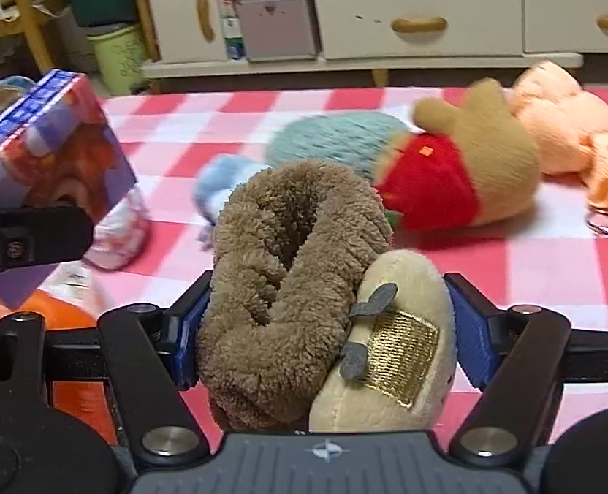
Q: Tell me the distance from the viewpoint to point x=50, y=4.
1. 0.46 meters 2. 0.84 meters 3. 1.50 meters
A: 3. 1.50 meters
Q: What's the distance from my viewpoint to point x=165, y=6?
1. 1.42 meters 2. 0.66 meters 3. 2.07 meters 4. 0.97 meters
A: 1. 1.42 meters
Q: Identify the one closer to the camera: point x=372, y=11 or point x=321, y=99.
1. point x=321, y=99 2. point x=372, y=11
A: 1. point x=321, y=99
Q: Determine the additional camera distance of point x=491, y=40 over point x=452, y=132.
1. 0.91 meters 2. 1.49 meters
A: 1. 0.91 meters
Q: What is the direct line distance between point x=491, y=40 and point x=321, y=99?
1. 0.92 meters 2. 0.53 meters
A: 1. 0.92 meters
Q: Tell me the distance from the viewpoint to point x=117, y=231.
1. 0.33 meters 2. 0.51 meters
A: 1. 0.33 meters
